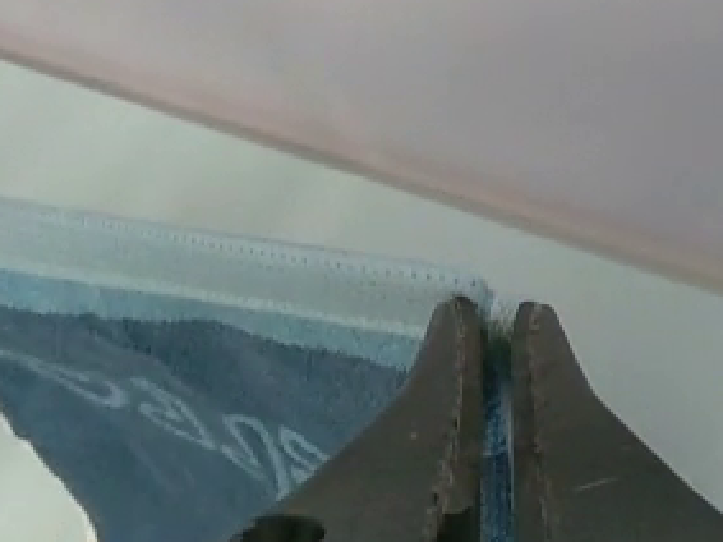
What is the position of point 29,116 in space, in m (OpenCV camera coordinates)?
(-0.204, -0.095, 0.660)

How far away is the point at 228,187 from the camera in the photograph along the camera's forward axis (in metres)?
0.566

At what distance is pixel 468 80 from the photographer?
0.397 metres

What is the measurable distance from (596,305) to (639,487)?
37.4cm

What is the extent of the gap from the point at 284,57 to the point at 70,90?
24.0 cm

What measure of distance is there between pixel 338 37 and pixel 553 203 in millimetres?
114

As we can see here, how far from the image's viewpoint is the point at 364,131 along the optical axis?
18.94 inches

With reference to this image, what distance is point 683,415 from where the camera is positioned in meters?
0.406

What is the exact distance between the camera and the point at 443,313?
132 millimetres

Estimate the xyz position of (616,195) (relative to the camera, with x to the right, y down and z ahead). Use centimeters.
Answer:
(10.4, -3.1, 40.2)

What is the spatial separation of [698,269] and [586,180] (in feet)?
0.206

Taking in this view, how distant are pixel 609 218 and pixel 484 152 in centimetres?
6.1

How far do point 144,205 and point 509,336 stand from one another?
1.557ft

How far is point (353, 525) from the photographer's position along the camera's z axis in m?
0.072

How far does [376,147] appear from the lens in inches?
19.19

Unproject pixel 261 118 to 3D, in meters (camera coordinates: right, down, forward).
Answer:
(-0.050, -0.078, 0.535)

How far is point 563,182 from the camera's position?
415mm

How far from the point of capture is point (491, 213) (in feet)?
1.565
